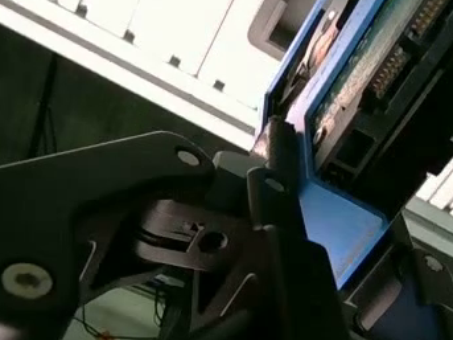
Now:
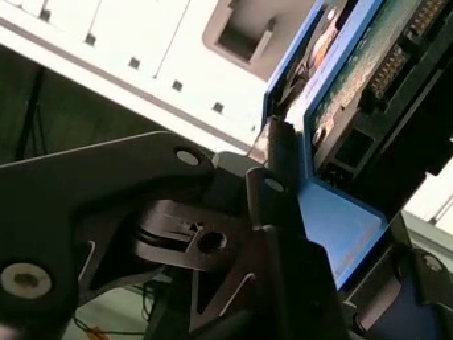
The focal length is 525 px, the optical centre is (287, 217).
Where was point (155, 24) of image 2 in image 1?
[197, 20]
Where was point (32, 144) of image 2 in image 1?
[43, 144]
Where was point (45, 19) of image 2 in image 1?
[82, 15]
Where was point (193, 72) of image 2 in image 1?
[237, 70]
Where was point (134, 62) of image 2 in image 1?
[174, 61]
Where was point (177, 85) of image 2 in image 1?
[219, 84]
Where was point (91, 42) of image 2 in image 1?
[130, 40]
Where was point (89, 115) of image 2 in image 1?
[100, 116]
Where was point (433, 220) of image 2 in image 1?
out of view
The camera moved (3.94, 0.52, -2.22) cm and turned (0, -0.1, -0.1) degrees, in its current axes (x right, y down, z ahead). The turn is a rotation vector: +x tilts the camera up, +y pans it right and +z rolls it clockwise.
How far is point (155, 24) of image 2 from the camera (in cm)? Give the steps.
Match in image 1: (197, 20)
Lens distortion: small
Corrected for the turn = (197, 20) rotated by (0, 0.1, 0.1) degrees = (198, 20)
Parallax in x = 198 - 155 = 43 px
Pixels from centre = 198 - 287 = -89 px
Depth = (focal length · move right - pixels from centre · move ahead) / parallax = (525 · 3.94 - (-89) · (-2.22)) / 43 = (2068.5 - 197.58) / 43 = 1870.92 / 43 = 43.5 cm
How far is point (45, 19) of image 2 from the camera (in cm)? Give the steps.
Match in image 1: (82, 15)
Lens distortion: small
Corrected for the turn = (82, 15) rotated by (0, 0.1, 0.1) degrees = (83, 15)
Parallax in x = 83 - 45 = 38 px
Pixels from centre = 83 - 287 = -204 px
Depth = (focal length · move right - pixels from centre · move ahead) / parallax = (525 · 3.94 - (-204) · (-2.22)) / 38 = (2068.5 - 452.88) / 38 = 1615.62 / 38 = 42.5 cm
